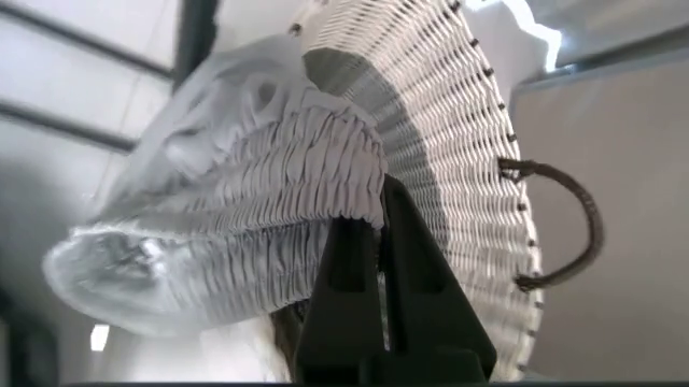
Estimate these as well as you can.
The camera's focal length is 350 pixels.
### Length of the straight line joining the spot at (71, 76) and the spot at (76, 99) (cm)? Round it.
4

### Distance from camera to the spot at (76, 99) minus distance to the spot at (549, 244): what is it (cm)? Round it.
-33

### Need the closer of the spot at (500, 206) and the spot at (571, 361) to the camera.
spot at (500, 206)

